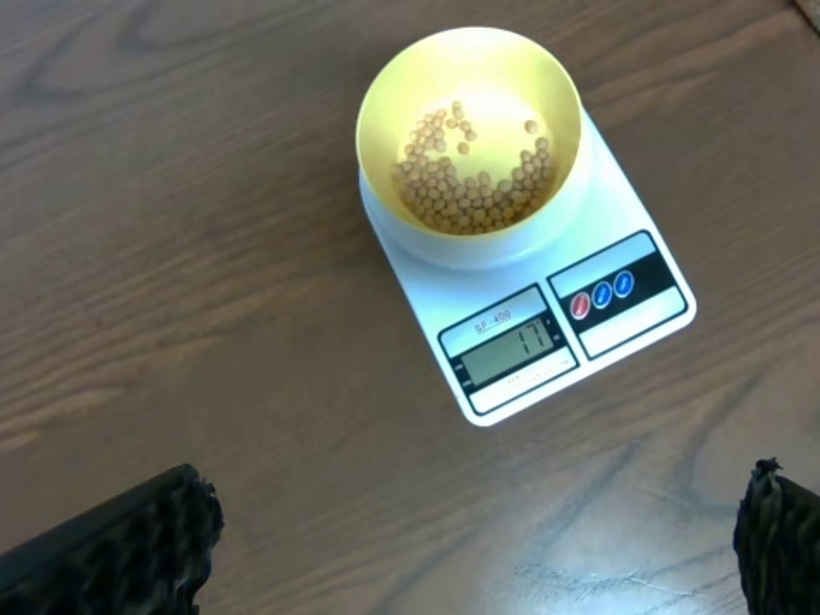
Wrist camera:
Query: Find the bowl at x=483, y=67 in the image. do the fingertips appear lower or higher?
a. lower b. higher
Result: a.
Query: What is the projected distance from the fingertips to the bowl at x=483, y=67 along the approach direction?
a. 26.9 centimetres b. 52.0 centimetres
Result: a.
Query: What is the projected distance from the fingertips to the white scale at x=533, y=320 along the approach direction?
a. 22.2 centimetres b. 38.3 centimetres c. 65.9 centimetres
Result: a.
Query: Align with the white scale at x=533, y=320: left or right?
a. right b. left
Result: a.
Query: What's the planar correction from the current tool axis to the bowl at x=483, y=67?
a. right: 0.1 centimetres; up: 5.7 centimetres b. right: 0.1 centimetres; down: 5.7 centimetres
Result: a.
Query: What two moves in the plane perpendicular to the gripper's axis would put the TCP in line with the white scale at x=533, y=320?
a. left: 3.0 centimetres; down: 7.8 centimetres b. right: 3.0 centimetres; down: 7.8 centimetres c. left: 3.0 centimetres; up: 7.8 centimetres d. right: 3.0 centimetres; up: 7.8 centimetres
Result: b.
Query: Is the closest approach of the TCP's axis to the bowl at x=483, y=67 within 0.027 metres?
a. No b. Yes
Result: a.
